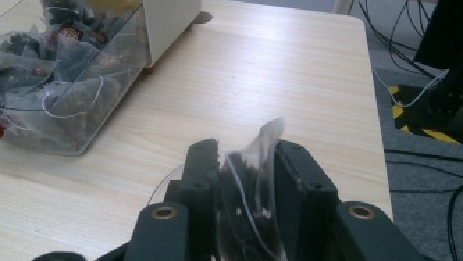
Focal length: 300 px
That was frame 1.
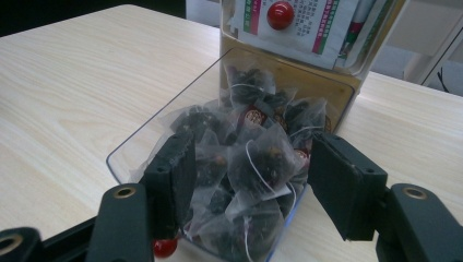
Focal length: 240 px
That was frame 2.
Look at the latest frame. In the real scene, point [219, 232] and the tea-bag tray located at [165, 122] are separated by 9 centimeters, point to point.
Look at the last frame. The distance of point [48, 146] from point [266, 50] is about 24 centimeters.
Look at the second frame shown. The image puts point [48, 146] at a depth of 24 centimeters.
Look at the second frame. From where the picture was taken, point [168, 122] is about 19 centimeters away.
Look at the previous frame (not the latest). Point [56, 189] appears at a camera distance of 23 centimeters.
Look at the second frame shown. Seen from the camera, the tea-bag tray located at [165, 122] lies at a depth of 18 centimeters.
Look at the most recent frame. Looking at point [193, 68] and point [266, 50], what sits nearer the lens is point [266, 50].
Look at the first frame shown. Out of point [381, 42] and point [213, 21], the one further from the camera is point [381, 42].
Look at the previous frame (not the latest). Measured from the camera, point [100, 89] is 25 centimeters away.
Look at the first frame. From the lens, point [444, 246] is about 99 centimeters away.
